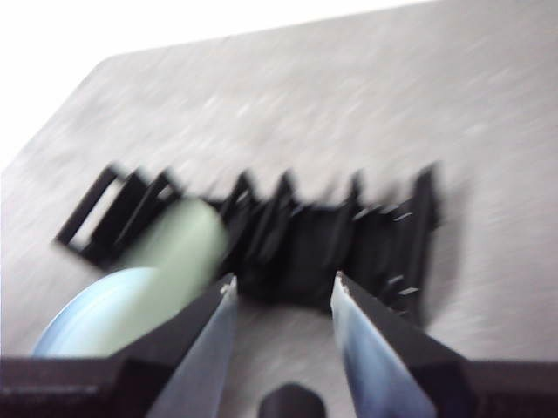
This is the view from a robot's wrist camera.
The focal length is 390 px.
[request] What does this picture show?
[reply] It shows a blurry wrist-camera view of a gripper near a black rack with pale green and light blue items beside it.
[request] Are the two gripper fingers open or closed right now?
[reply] The fingers are open, with a gap between their tips.
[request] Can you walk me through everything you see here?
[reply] A black slotted rack stands on a grayish surface, with a pale green item and a light blue rounded item at its left side. Two bluish gripper fingers reach in from the bottom edge. The picture is rather blurry, and a bright white area shows at the upper left.
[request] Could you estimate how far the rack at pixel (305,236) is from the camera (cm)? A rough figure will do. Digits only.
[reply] 41
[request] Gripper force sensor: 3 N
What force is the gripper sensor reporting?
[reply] The gripper force sensor reports 3 N.
